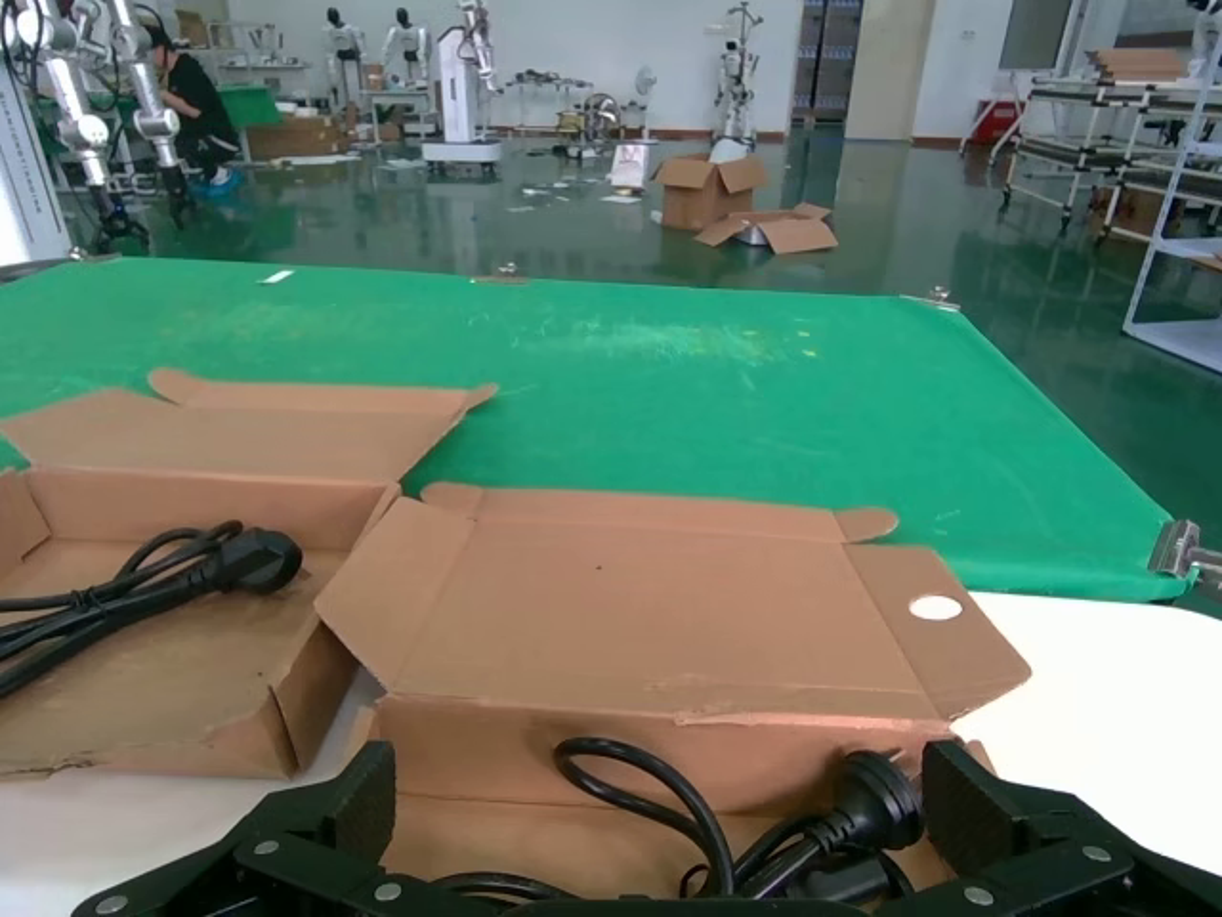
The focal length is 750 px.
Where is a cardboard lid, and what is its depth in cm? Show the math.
Location: (205, 428)
Edge pixels: (18, 415), (443, 434)
Span in the image = √((443 - 18)² + (434 - 415)²) = 425 px
Actual span ≈ 29.4 cm
Distance = focal length × actual span / span in the image = 750 × 29.4 / 425 = 51.9 cm
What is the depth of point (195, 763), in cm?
31.0
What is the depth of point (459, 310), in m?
0.858
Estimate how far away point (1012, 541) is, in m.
0.475
